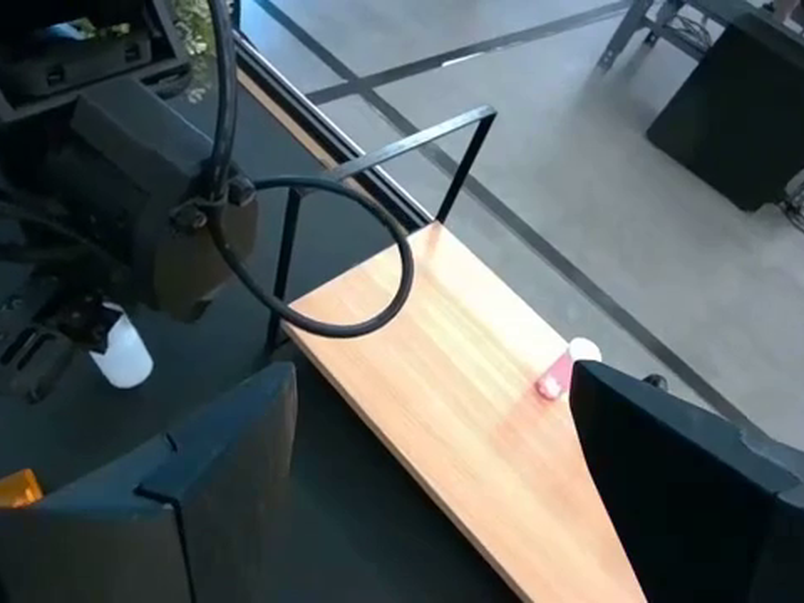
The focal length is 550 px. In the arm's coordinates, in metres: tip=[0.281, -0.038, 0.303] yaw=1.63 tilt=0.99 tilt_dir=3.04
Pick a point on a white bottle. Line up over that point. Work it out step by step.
White bottle: pixel (124, 362)
Where the gripper would land: (302, 591)
Error right in the image ≈ -0.142 m
Error up in the image ≈ 0.137 m
Image right, in the arm's axes = (cos(yaw), sin(yaw)) = (cos(1.63), sin(1.63)) = (-0.059, 0.998)
Image up, in the arm's axes = (-sin(yaw), cos(yaw)) = (-0.998, -0.059)
Move = error right × image right + error up × image up = -0.142 × (-0.059, 0.998) + 0.137 × (-0.998, -0.059) = (-0.128, -0.150) m
Target = tip + move = (0.281, -0.038) + (-0.128, -0.150) = (0.153, -0.188) m
Length of the move = √((-0.128)² + (-0.150)²) = 0.197 m
Lined up before the move (within 0.02 m)? 0.197 ≥ 0.02, so no
